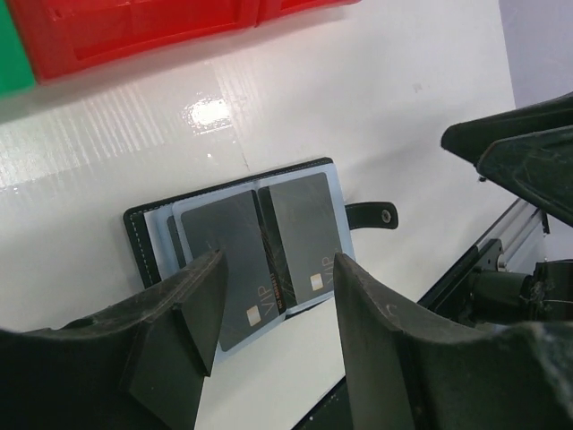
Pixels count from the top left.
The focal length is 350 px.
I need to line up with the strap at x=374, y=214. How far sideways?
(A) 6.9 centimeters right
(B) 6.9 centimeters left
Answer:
A
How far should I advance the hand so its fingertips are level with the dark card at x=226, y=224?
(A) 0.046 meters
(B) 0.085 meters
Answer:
A
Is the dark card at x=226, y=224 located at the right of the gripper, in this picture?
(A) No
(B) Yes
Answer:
A
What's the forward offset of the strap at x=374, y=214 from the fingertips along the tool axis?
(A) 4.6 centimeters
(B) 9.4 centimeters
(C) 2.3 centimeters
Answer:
B
